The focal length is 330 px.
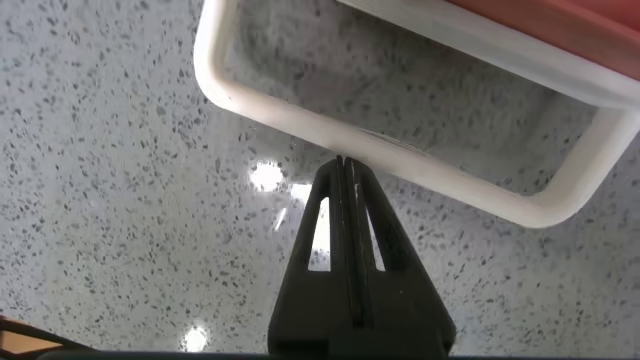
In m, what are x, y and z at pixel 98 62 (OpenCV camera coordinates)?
(-0.107, -0.059, 0.157)

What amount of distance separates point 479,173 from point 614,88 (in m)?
0.06

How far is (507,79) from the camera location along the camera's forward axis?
0.480ft

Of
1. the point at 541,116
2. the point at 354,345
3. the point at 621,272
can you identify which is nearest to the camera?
the point at 354,345

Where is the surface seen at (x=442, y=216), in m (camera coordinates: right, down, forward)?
(0.065, 0.017, 0.169)

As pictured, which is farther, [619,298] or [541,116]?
[619,298]

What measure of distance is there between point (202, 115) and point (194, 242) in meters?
0.07

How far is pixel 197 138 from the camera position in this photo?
165 mm

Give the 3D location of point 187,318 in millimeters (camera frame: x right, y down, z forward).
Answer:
(-81, 84, 201)

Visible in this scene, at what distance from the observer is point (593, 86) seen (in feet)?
0.45

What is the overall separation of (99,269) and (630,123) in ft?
0.94

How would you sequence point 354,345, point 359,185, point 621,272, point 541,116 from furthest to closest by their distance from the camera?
point 621,272, point 541,116, point 359,185, point 354,345

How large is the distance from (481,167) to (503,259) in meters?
0.05

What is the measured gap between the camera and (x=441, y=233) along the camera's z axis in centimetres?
17.2

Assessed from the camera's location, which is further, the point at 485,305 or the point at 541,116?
the point at 485,305

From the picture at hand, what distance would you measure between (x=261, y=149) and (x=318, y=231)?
0.05 meters

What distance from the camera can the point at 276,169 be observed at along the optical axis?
0.17 metres

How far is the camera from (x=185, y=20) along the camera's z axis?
0.488 feet

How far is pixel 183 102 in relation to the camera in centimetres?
16.0

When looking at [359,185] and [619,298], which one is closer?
[359,185]

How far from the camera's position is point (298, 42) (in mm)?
148

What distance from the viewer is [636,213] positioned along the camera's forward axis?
0.16m

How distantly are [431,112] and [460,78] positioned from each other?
0.02m
